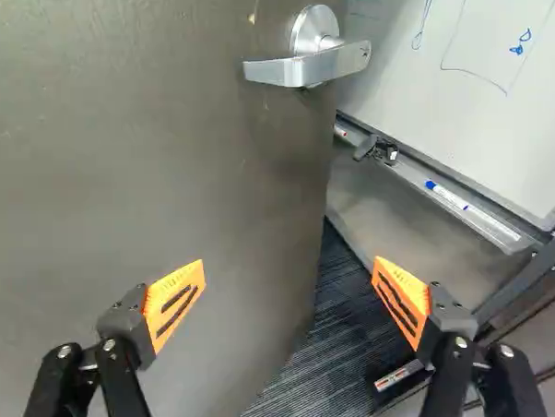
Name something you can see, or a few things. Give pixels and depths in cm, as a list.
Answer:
- marker tray [434,190]: 58.9 cm
- whiteboard [462,75]: 49.3 cm

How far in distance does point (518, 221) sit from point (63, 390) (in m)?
0.711

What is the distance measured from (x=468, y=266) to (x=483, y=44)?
0.630 m

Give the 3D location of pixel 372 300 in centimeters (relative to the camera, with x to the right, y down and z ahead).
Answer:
(46.0, 44.3, 103.2)

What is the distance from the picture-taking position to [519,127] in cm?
41.9

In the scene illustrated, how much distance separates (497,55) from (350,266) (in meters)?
0.988

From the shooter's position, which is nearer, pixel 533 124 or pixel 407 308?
pixel 407 308

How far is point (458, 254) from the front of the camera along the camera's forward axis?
72.3 centimetres

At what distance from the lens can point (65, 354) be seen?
0.097m

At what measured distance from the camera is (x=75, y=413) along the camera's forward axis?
8.4 centimetres

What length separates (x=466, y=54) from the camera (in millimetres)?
477

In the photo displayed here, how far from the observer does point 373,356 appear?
86.2 cm

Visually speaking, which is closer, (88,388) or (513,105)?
(88,388)

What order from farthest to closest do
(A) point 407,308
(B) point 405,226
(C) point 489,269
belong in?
(B) point 405,226 > (C) point 489,269 > (A) point 407,308

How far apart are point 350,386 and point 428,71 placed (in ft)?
3.518

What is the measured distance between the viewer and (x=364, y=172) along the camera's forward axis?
1.105 meters

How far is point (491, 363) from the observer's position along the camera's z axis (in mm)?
92

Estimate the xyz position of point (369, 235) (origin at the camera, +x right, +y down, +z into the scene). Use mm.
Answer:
(494, 147, 1164)
